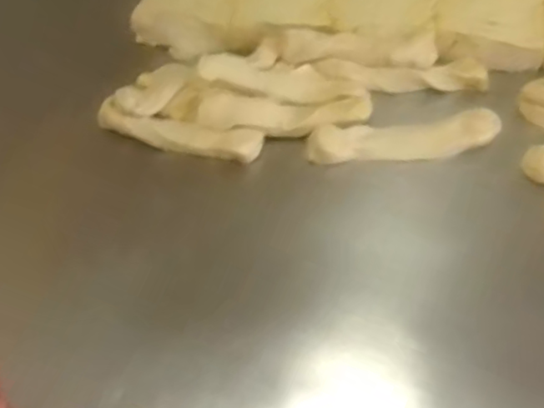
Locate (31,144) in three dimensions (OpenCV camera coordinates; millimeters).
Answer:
(-443, -109, 1166)

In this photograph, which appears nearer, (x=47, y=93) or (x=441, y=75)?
(x=441, y=75)

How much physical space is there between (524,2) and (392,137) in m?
0.210

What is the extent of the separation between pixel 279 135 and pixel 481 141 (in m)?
0.182

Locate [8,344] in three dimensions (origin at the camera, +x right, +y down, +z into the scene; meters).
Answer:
(-0.523, 0.279, 1.252)

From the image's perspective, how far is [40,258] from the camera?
4.118ft

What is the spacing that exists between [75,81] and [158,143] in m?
0.705

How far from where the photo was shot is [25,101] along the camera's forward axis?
3.706ft

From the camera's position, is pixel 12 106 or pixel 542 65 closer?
pixel 542 65

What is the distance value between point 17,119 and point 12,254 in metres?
0.275

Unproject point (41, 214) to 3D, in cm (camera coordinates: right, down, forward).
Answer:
(-44.9, 2.1, 122.8)

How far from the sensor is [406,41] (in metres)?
0.602

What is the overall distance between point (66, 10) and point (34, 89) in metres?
0.159

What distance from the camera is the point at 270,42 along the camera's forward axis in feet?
2.048

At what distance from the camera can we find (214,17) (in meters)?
0.647

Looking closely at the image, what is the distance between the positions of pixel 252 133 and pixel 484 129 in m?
0.209

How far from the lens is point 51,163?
48.39 inches

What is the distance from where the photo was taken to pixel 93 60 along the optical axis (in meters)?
1.229

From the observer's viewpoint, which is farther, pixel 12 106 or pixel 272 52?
pixel 12 106

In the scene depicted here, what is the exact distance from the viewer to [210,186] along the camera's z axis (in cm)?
57.4

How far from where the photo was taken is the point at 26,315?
127.7cm
